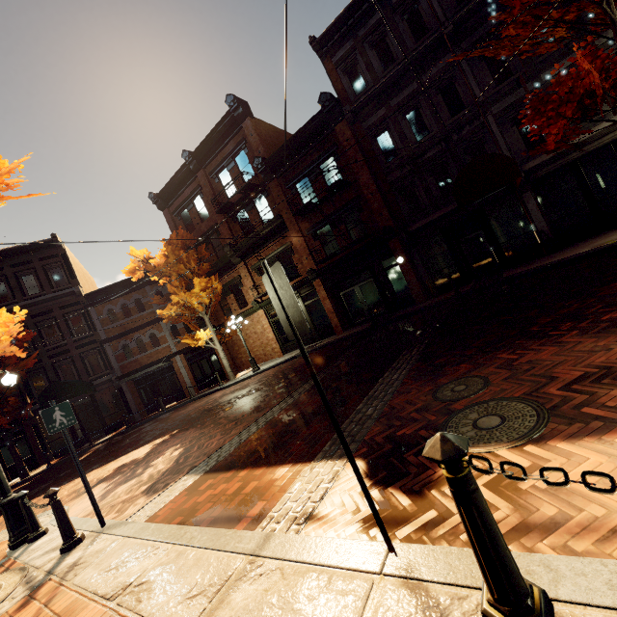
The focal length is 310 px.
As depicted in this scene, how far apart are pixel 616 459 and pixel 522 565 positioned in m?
1.20

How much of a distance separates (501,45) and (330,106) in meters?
7.93

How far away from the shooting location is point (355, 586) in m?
1.88

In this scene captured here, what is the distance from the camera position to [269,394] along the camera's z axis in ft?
32.9

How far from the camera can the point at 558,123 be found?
28.5 feet

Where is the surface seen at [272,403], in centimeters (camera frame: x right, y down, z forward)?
(-100, 264, 857)

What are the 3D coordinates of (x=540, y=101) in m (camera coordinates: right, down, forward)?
(7.25, -6.46, 9.64)

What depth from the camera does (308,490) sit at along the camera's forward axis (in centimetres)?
343

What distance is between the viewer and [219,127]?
760 inches

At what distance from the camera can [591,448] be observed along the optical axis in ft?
7.57

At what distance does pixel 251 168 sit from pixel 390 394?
18.3 m

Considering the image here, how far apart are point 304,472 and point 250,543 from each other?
124cm

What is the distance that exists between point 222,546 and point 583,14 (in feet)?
60.7

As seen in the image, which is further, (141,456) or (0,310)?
(141,456)

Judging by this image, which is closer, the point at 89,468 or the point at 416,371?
the point at 416,371

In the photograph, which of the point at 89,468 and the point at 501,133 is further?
the point at 501,133

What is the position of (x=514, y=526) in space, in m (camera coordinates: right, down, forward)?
(1.32, 1.40, 1.97)

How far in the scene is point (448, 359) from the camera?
18.8ft

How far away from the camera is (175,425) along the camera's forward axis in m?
12.6

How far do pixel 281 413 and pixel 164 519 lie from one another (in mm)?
3195

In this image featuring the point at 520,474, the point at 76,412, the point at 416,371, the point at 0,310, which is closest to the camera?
the point at 520,474

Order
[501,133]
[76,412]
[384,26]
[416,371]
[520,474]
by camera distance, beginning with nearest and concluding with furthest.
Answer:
[520,474] < [416,371] < [501,133] < [384,26] < [76,412]

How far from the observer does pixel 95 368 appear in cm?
2180
